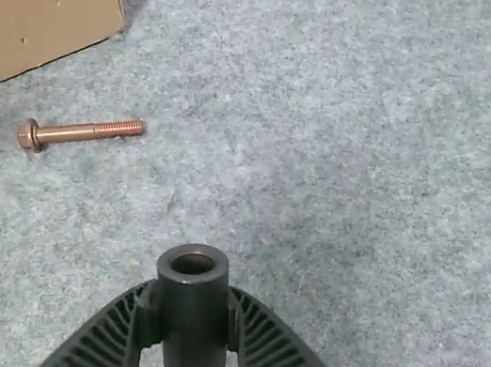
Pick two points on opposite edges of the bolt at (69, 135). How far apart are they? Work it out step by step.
Physical span ≈ 6.0 cm
Edge pixels: (17, 135), (118, 136)
Apparent span = sqrt((118 - 17)^2 + (136 - 135)^2) = 101 px
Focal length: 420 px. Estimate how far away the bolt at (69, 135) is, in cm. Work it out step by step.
Distance = focal length * physical span / apparent span = 420 * 6.0 / 101 = 25.0 cm
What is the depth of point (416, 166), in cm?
25.8
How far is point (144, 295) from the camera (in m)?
0.124
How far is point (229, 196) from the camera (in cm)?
25.4
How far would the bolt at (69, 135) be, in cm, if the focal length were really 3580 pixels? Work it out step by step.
Distance = focal length * physical span / apparent span = 3580 * 6.0 / 101 = 212.7 cm
